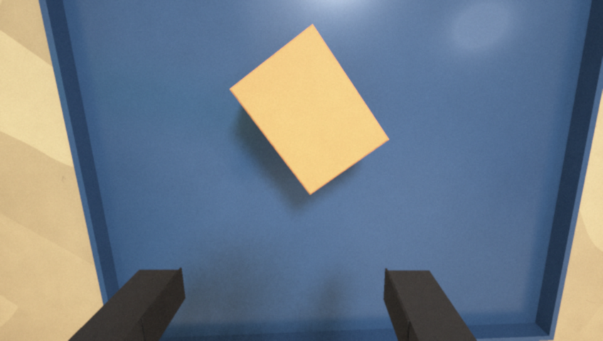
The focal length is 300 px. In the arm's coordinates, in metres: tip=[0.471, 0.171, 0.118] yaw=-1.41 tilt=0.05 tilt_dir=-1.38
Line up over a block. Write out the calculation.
Block: pixel (309, 111)
Going straight down, the gripper lands at: (288, 201)
Gap right in the picture ≈ 0.011 m
Gap up in the picture ≈ 0.053 m
Picture right, in the arm's axes = (cos(yaw), sin(yaw)) = (cos(-1.41), sin(-1.41)) = (0.160, -0.987)
Picture up, in the arm's axes = (-sin(yaw), cos(yaw)) = (0.987, 0.160)
Move = gap right × picture right + gap up × picture up = 0.011 × (0.160, -0.987) + 0.053 × (0.987, 0.160) = (0.054, -0.002) m
Target = tip + move = (0.471, 0.171) + (0.054, -0.002) = (0.525, 0.169) m
Length of the move = √(0.054² + (-0.002)²) = 0.054 m
Lined up to begin with (within 0.02 m)? 0.054 ≥ 0.02, so no
